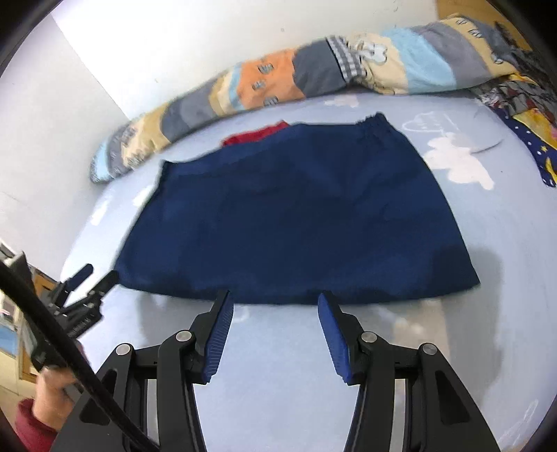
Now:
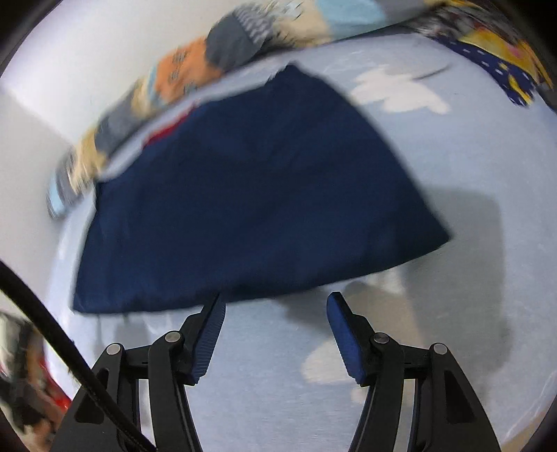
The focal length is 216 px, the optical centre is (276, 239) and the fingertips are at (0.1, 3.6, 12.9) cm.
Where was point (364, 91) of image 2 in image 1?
[432, 157]
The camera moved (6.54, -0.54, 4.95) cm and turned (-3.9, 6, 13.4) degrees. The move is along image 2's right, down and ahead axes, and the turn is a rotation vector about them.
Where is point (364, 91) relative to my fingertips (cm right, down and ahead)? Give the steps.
Same point in image 1: (432, 157)
Lens distortion: large, but it has little effect on this depth
Without the rotation = (432, 157) rotated by (3.9, -6, -13.4) degrees = (381, 115)
Disparity in y = 115 - 91 = 24 px
Pixels from centre = 115 - 239 = -124 px
Depth = (focal length * move down - pixels from centre * move ahead) / disparity = (216 * (-0.54) - (-124) * 4.95) / 24 = (-116.64 - (-613.8)) / 24 = 497.16 / 24 = 20.7 cm
Right of the camera: about 11.1 cm
Down from the camera: about -18.6 cm
Offset = (right, down, depth) - fingertips = (11.1, -18.6, 20.7) - (0.1, 3.6, 12.9) = (11.0, -22.2, 7.8) cm
Would the fingertips close on that exact spot? no
